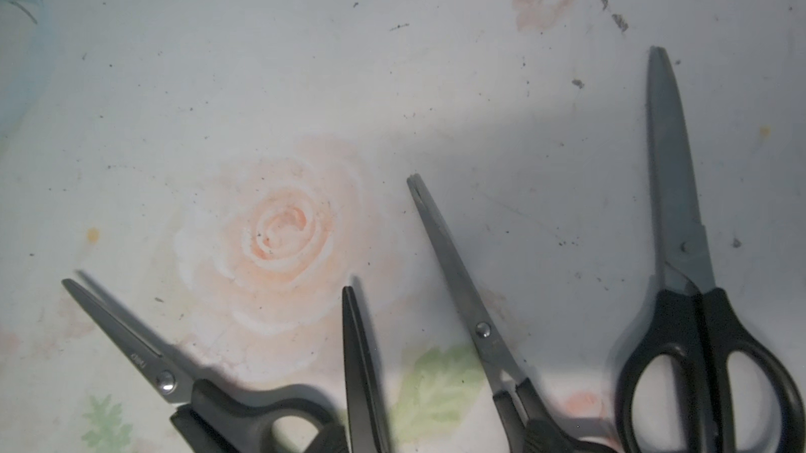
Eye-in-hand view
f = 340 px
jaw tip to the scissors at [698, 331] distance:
119 millimetres
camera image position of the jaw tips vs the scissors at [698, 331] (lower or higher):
lower
